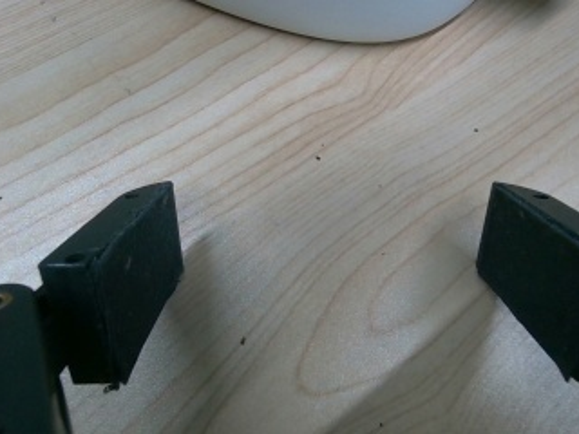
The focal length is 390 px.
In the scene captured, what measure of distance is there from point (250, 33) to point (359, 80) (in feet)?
0.137

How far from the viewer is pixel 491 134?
0.116m

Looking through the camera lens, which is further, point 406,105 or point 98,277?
point 406,105

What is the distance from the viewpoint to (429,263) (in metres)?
0.100

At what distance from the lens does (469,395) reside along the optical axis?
0.285ft

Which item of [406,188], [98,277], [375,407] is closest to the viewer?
[98,277]

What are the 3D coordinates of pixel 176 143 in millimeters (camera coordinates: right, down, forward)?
(-33, -22, 117)

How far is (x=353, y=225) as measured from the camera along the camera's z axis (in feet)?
0.344

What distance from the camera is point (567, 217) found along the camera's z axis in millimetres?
69

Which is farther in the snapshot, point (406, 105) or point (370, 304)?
point (406, 105)

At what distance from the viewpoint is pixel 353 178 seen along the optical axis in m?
0.111

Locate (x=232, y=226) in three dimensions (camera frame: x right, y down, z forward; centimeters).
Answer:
(-1.5, 0.3, 10.5)

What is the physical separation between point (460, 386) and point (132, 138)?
4.32 inches

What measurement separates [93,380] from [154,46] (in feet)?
0.357

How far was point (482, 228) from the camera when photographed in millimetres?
104

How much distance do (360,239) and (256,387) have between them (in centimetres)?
4.5

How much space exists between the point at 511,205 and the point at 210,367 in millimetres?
75

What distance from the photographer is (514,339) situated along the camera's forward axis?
9.2 cm

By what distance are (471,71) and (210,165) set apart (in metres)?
0.090

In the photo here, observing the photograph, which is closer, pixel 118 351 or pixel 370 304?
pixel 118 351

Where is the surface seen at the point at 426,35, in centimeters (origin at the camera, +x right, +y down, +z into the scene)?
(4.8, -6.3, 13.4)

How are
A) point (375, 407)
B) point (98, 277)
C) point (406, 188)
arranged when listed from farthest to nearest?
point (406, 188) > point (375, 407) > point (98, 277)

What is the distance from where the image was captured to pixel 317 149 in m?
0.115
